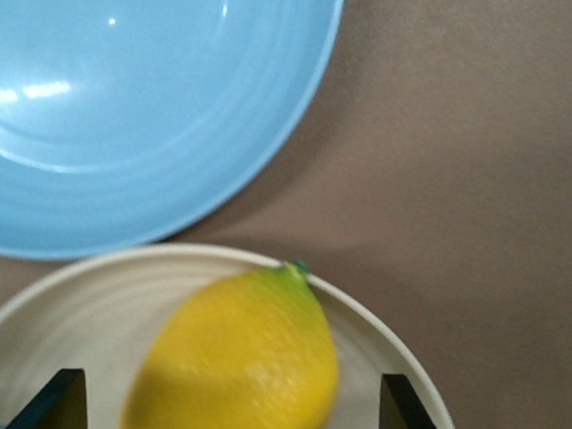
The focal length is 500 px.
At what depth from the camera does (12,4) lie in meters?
0.170

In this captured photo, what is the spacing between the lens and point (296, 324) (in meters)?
0.142

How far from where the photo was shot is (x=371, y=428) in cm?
18.9

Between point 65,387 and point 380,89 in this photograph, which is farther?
point 380,89

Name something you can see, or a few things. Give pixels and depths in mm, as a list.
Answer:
- round beige-pink plate [95, 320]: 176 mm
- small oval yellow lemon [232, 403]: 132 mm

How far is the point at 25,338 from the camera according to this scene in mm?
174

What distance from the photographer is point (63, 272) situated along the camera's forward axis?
16.1 cm

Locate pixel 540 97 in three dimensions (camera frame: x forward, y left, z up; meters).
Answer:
(0.181, -0.091, 0.042)

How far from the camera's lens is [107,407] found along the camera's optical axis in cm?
18.3

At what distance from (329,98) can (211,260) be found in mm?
71

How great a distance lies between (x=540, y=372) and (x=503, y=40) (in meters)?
0.123

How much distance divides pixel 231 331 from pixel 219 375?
0.039ft

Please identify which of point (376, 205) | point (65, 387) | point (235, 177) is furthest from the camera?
point (376, 205)

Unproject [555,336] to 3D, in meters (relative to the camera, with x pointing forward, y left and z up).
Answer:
(0.190, -0.101, -0.046)

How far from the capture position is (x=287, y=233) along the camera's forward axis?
7.25 inches

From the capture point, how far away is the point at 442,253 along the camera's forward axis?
7.31 inches

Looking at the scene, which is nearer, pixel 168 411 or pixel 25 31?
pixel 168 411

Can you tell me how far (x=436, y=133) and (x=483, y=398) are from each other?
0.101 m
